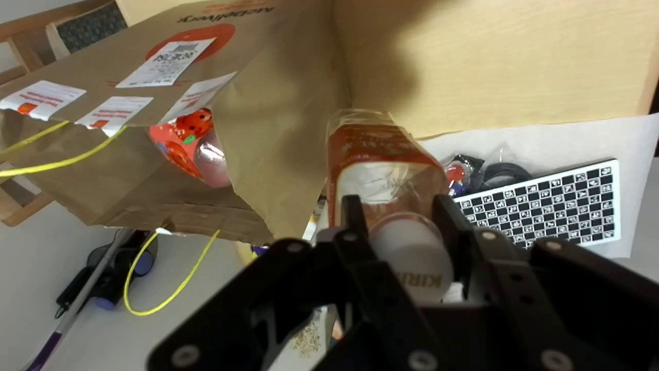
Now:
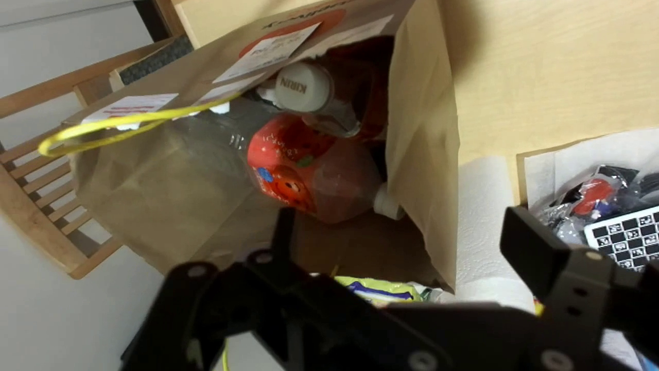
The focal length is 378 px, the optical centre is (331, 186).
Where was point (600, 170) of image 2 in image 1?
[455, 158]
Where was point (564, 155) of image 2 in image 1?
[429, 144]
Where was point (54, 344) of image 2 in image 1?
out of view
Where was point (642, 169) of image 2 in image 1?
[487, 160]
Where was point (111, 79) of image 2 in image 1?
[49, 32]
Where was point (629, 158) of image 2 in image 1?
[478, 150]
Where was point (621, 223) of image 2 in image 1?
[470, 200]
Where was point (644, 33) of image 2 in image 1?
[487, 54]
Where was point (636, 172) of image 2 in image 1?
[483, 161]
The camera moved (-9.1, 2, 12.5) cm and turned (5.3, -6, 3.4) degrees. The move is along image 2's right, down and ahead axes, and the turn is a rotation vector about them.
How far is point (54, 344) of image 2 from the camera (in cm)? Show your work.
Match in image 1: out of view, so can't triangulate
Estimated depth ≈ 96.0 cm
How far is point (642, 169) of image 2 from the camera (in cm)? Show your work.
Match in image 1: (487, 160)
Lens distortion: small
Without the rotation = (487, 160) rotated by (-5.3, 6, -3.4) degrees = (534, 184)
Parallax in x = 534 − 642 = -108 px
Pixels from centre = 534 − 331 = 203 px
Depth = (focal length × move right − pixels from centre × move ahead) ÷ parallax = (378 × (-9.1) − 203 × 12.5) ÷ (-108) = (-3439.8 − 2537.5) ÷ (-108) = -5977.3 ÷ (-108) = 55.3 cm
